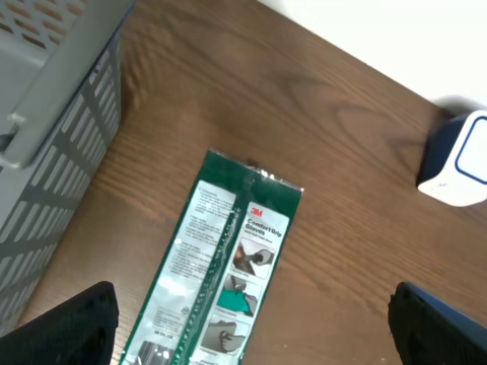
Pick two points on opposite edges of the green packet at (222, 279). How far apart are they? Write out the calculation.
Physical size ≈ 13.6 cm
Edge pixels: (164, 255), (264, 297)
Size in the image = √((264 - 164)² + (297 - 255)²) = 108 px
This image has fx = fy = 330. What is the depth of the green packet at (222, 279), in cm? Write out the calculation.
Depth = focal length · physical size / size in the image = 330 · 13.6 / 108 = 41.6 cm
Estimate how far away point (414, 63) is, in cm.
49.0
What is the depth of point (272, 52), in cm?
49.0
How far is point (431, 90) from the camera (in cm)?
52.9
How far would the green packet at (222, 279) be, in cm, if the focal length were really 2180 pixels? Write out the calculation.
Depth = focal length · physical size / size in the image = 2180 · 13.6 / 108 = 274.5 cm
